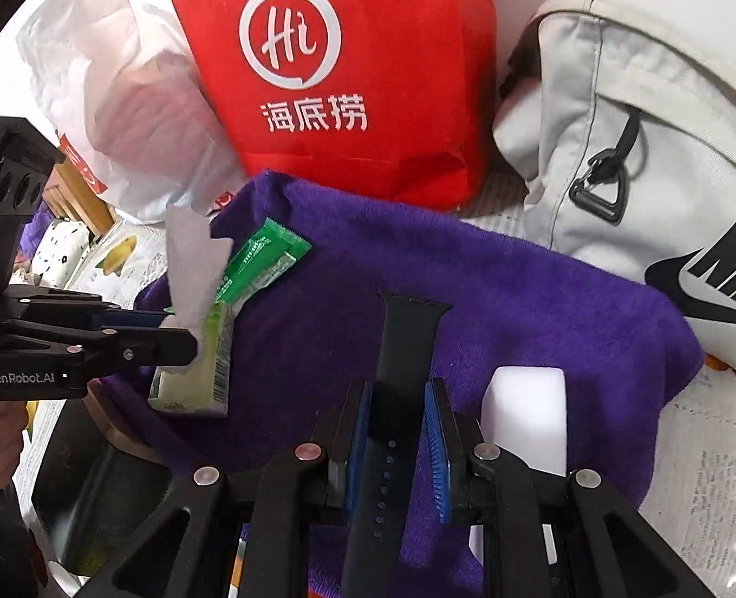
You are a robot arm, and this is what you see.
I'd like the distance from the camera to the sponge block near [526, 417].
4.3 inches
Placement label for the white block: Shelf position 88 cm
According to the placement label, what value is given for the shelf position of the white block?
88 cm
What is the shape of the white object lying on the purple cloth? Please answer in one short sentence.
It is a rectangular block with slightly rounded edges.
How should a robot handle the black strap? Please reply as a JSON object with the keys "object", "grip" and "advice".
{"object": "black strap", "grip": "gentle pinch across its width", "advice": "Lift it slowly, as it is flexible and may bend or swing."}
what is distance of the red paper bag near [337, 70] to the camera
7.0 inches
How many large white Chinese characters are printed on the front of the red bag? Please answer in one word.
Three
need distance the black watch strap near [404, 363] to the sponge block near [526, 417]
2.0 inches
